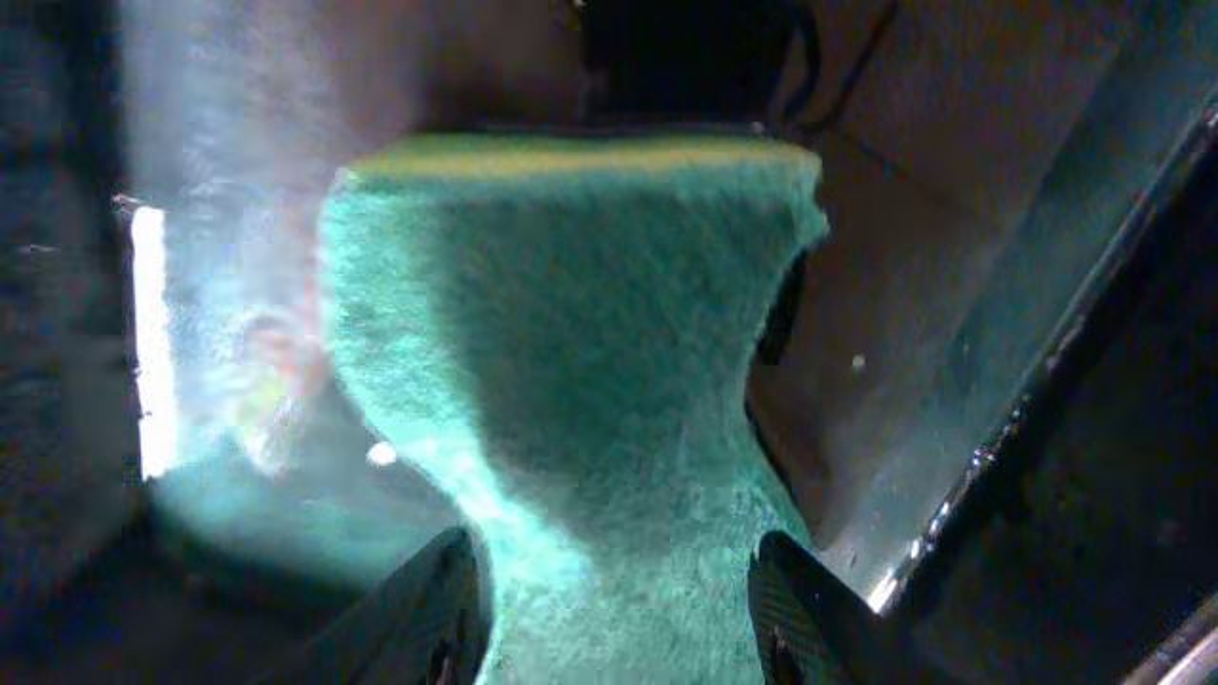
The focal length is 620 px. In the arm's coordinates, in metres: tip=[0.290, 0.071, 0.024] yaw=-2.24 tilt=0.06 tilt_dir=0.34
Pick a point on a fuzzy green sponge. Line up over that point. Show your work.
Fuzzy green sponge: pixel (571, 379)
Spot straight below the gripper: (608, 533)
Error right in the picture ≈ -0.005 m
Error up in the picture ≈ 0.028 m
Picture right, in the arm's axes = (cos(yaw), sin(yaw)) = (cos(-2.24), sin(-2.24)) = (-0.620, -0.784)
Picture up, in the arm's axes = (-sin(yaw), cos(yaw)) = (0.784, -0.620)
Move = error right · picture right + error up · picture up = -0.005 · (-0.620, -0.784) + 0.028 · (0.784, -0.620) = (0.025, -0.013) m
New position = tip + move = (0.290, 0.071) + (0.025, -0.013) = (0.315, 0.058) m
Distance to move = √(0.025² + (-0.013)²) = 0.028 m
Already lined up (within 0.02 m)? 0.028 ≥ 0.02, so no
